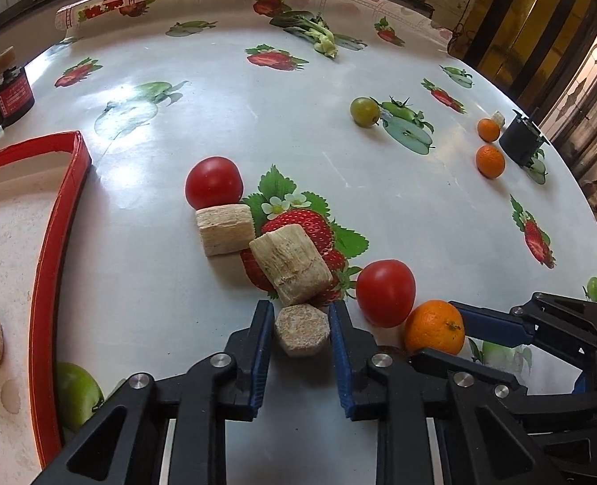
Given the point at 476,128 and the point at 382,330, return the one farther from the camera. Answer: point at 476,128
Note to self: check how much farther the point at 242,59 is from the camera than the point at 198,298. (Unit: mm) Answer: 136
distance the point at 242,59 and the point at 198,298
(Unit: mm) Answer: 278
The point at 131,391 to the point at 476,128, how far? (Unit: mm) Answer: 449
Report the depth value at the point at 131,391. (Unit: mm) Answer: 59
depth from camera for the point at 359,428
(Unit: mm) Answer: 108
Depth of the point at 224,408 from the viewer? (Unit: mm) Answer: 66
